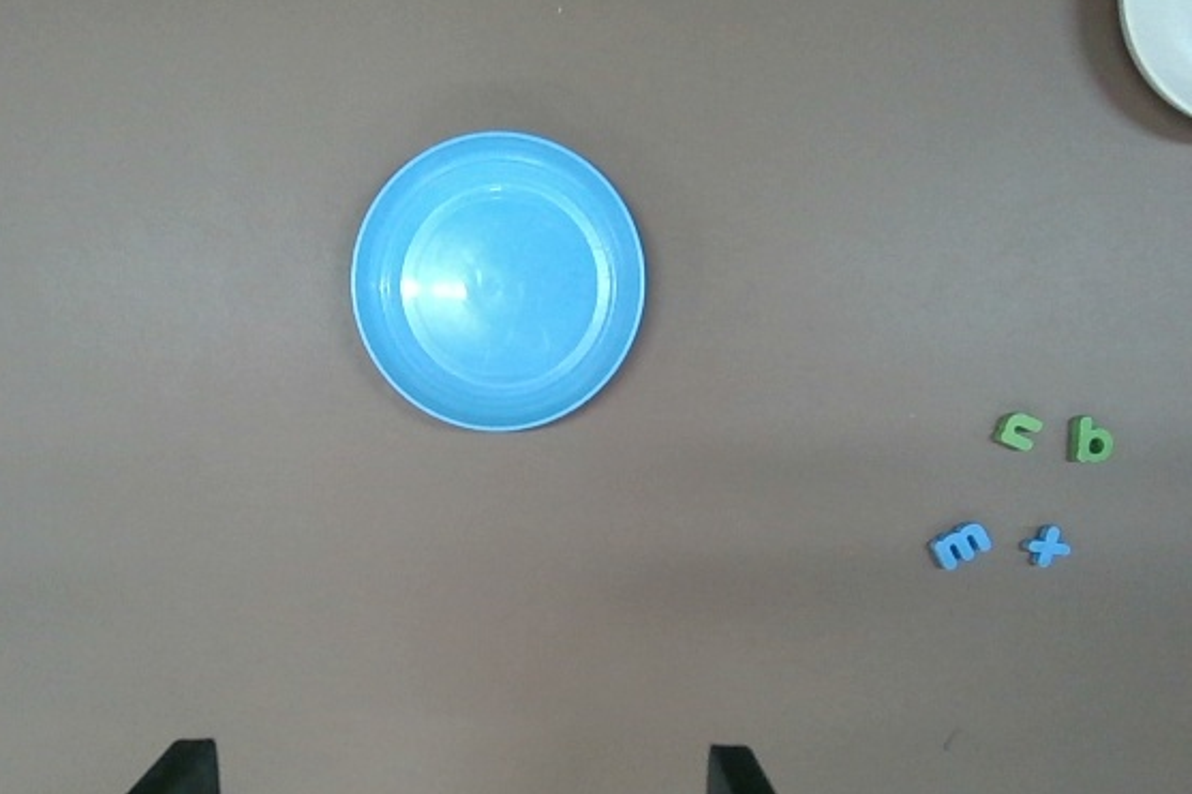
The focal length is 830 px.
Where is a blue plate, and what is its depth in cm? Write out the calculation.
Location: (499, 260)
Endpoints: (497, 133), (497, 429)
Size in pixels = 429 - 133 = 296 px
Physical size ≈ 19.7 cm
Depth = focal length · physical size / size in pixels = 830 · 19.7 / 296 = 55.2 cm
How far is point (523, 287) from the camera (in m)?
0.58
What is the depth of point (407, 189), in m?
0.56
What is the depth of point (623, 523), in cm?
60.7
